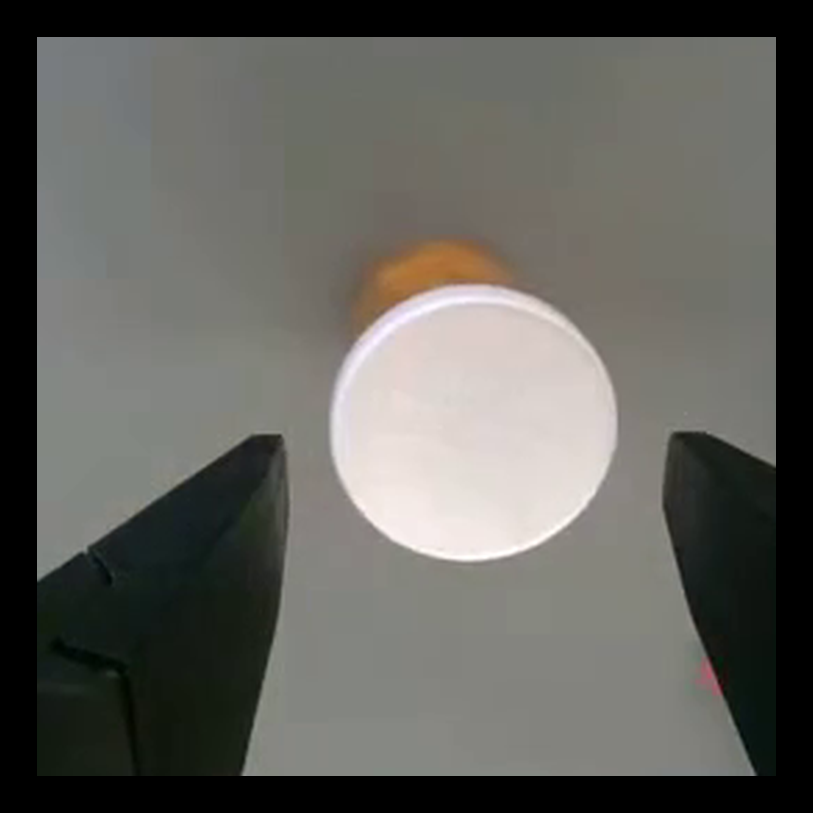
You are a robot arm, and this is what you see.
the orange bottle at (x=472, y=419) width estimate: 4.6 centimeters
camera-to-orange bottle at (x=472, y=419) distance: 14.5 centimeters
